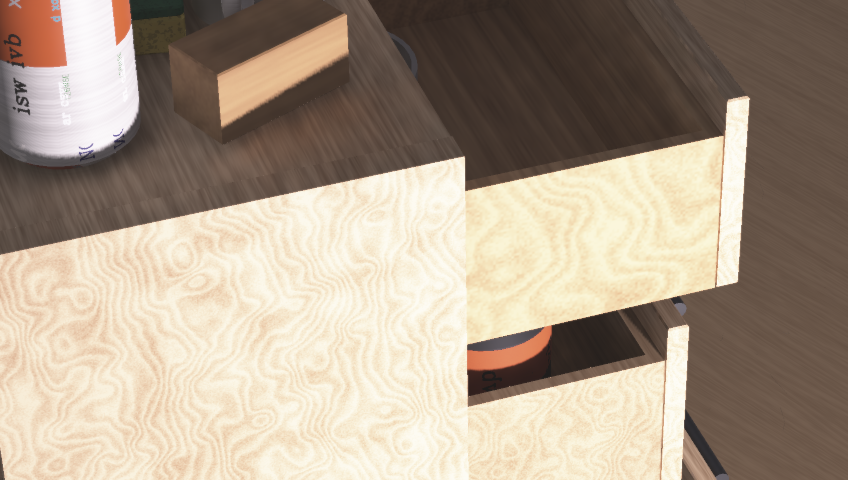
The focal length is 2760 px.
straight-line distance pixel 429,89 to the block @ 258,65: 0.30 m.
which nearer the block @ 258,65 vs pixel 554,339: The block @ 258,65.
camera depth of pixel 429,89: 1.60 m.
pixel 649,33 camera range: 1.47 m.
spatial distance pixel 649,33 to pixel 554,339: 0.24 m.
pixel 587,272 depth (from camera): 1.42 m.
